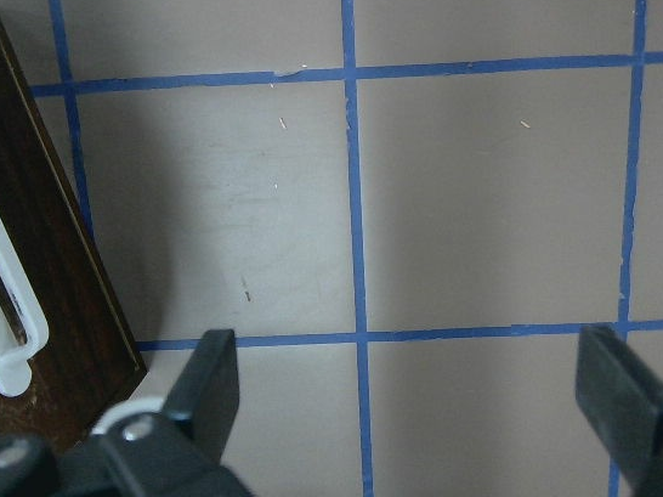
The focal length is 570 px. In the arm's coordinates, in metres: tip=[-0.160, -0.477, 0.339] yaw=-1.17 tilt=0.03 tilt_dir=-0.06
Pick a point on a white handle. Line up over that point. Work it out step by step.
White handle: at (6, 357)
Spot straight below the gripper: (382, 178)
Gap right in the picture ≈ -0.237 m
Gap up in the picture ≈ -0.084 m
Picture right, in the arm's axes = (cos(yaw), sin(yaw)) = (cos(-1.17), sin(-1.17)) = (0.390, -0.921)
Picture up, in the arm's axes = (-sin(yaw), cos(yaw)) = (0.921, 0.390)
Move = gap right × picture right + gap up × picture up = -0.237 × (0.390, -0.921) + (-0.084) × (0.921, 0.390) = (-0.170, 0.186) m
Goal = tip + move = (-0.160, -0.477) + (-0.170, 0.186) = (-0.330, -0.291) m
Distance to move = √((-0.170)² + 0.186²) = 0.252 m
Lined up already (within 0.02 m)? 0.252 ≥ 0.02, so no
